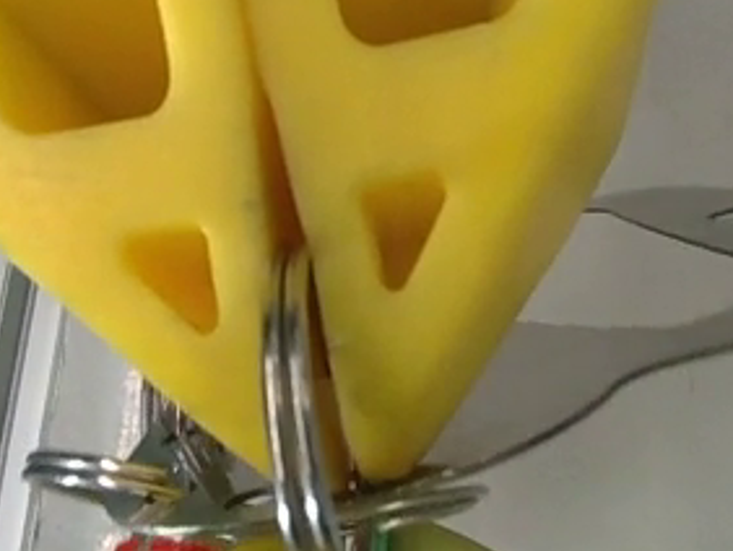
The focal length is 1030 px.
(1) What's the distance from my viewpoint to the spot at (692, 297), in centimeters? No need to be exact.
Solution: 27
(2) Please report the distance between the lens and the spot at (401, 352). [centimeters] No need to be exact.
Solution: 6
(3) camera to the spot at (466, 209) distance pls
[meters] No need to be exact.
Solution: 0.06
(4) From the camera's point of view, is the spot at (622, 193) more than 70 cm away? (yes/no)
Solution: No.
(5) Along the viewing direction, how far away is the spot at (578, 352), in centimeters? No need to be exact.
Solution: 27
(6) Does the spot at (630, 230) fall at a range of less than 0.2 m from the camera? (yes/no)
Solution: No.
